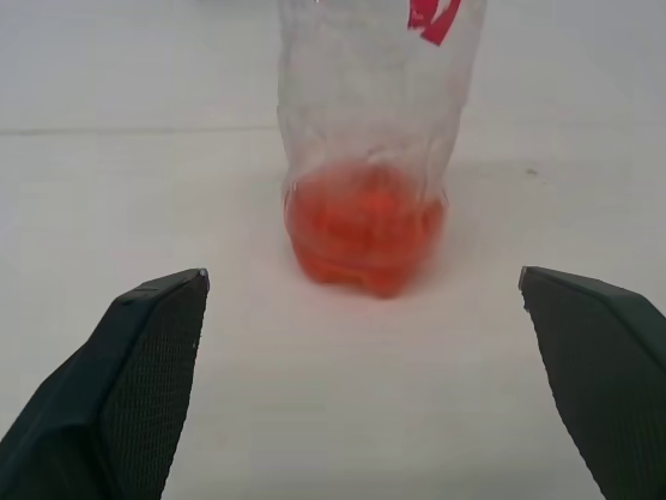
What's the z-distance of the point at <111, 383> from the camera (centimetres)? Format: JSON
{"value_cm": 6.0}
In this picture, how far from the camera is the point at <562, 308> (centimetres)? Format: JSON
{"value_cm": 8.6}
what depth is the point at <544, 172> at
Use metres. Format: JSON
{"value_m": 0.230}
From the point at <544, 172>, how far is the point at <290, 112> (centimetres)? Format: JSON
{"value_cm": 14.3}
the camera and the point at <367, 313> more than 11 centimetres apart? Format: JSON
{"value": true}
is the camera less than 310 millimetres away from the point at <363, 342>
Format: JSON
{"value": true}
